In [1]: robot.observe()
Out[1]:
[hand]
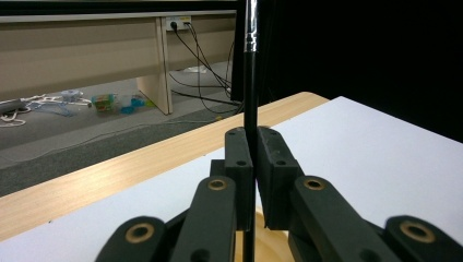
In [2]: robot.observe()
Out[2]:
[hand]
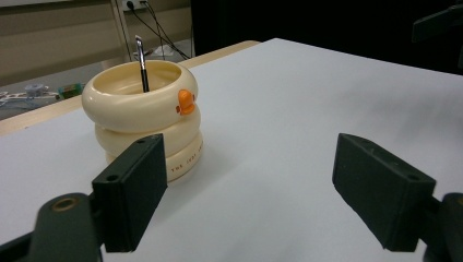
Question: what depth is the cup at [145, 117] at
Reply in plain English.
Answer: 0.2 m from the camera.

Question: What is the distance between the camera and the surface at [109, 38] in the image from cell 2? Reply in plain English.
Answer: About 1.5 m.

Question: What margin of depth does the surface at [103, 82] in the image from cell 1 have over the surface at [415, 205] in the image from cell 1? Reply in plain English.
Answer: Estimated 1.1 m.

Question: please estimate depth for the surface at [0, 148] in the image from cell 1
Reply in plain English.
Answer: Estimated at 1.4 m.

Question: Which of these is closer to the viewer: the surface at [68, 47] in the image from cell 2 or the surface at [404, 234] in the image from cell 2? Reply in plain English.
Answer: It's the surface at [404, 234] in the image from cell 2.

